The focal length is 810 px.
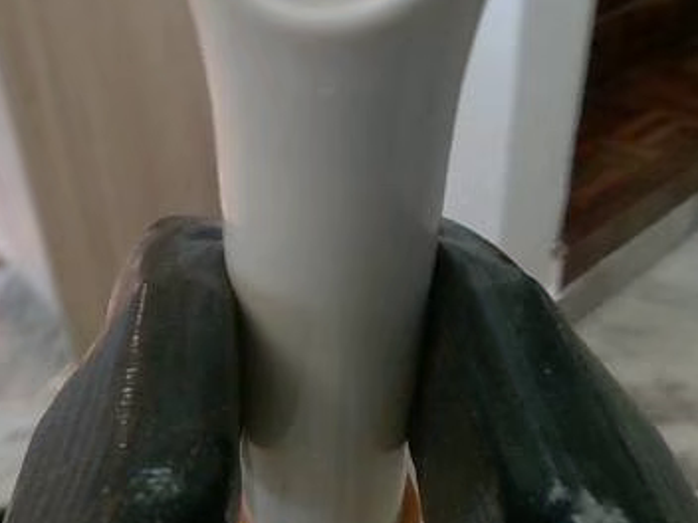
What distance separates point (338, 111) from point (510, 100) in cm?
91.0

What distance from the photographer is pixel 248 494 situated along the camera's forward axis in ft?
0.325

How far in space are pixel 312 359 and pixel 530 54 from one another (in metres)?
0.890

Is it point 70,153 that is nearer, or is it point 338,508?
point 338,508

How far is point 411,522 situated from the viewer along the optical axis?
11.0 cm

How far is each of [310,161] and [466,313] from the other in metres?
0.021

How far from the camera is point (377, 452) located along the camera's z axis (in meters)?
0.092

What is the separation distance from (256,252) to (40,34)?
0.978 m

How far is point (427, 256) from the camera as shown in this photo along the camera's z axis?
0.079 meters

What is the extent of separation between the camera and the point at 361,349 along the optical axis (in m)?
0.079

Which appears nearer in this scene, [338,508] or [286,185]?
[286,185]

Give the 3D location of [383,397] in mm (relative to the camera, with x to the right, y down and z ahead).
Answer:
(3, 14, 85)

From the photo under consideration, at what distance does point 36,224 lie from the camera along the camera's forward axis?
106.2 centimetres

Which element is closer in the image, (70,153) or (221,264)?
(221,264)

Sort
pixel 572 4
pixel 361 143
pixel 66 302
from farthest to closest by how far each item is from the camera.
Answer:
pixel 66 302 → pixel 572 4 → pixel 361 143

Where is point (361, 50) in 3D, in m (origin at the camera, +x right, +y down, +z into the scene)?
(0.001, -0.016, 0.060)

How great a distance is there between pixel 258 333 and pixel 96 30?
1004 mm

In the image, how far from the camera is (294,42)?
60mm

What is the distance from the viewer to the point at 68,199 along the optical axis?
1066 mm

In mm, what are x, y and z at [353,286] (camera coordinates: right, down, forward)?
(0, 2, 75)

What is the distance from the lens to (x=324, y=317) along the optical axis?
0.077 metres

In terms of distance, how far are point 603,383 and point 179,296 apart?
39 millimetres

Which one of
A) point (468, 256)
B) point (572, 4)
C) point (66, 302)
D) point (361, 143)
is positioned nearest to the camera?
point (361, 143)
